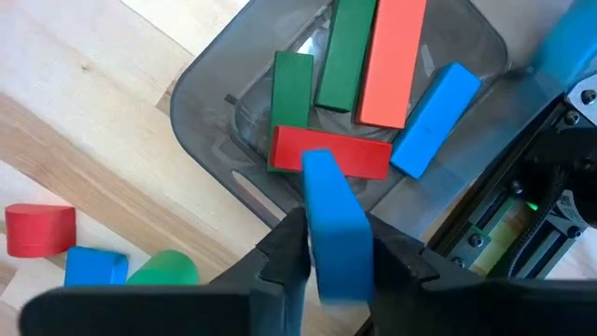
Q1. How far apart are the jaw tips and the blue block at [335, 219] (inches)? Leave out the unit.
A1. 1.1

